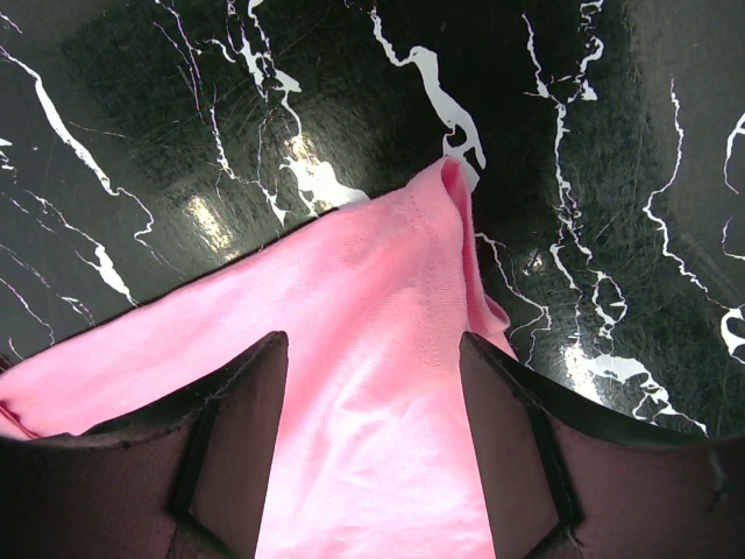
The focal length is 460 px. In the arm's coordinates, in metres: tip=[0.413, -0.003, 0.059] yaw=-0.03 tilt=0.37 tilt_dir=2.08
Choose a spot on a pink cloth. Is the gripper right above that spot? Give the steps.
Pink cloth: at (374, 291)
Spot straight below the gripper: (393, 277)
Error right in the picture ≈ -0.008 m
Error up in the picture ≈ -0.008 m
Picture right, in the arm's axes = (cos(yaw), sin(yaw)) = (cos(-0.03), sin(-0.03)) = (1.000, -0.030)
Picture up, in the arm's axes = (-sin(yaw), cos(yaw)) = (0.030, 1.000)
Move = error right × picture right + error up × picture up = -0.008 × (1.000, -0.030) + (-0.008) × (0.030, 1.000) = (-0.008, -0.008) m
New position = tip + move = (0.413, -0.003) + (-0.008, -0.008) = (0.405, -0.011) m
Distance to move = √((-0.008)² + (-0.008)²) = 0.011 m
Lined up (within 0.02 m)? 0.011 < 0.02, so yes
